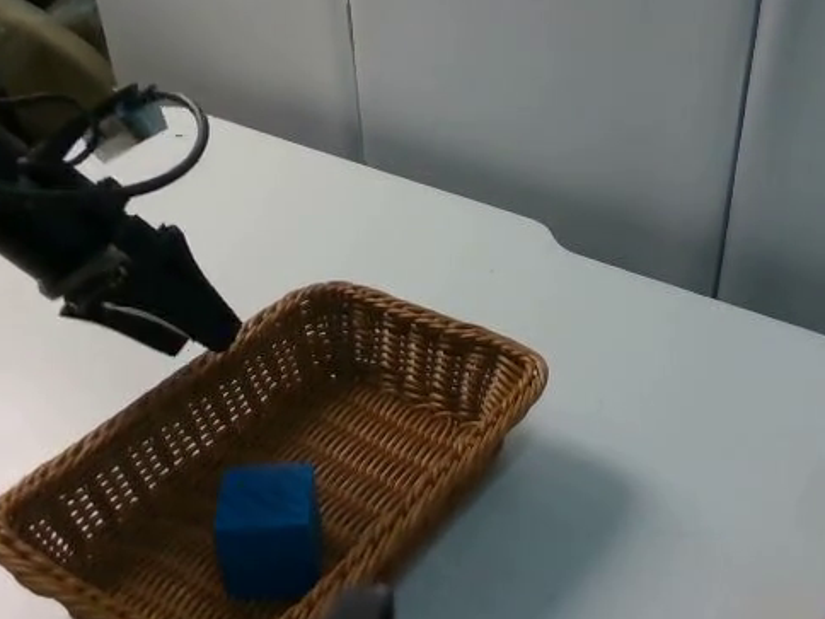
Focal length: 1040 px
Comparing the basket located at (353, 381) and the blue cube located at (266, 514), the physically smaller object is the blue cube.
Considering only the image's vertical axis, the way the basket located at (353, 381) lies from the blue cube located at (266, 514) is up.
To be in the horizontal centre of the wrist-camera image, the blue cube located at (266, 514) would need to be nudged to the right.
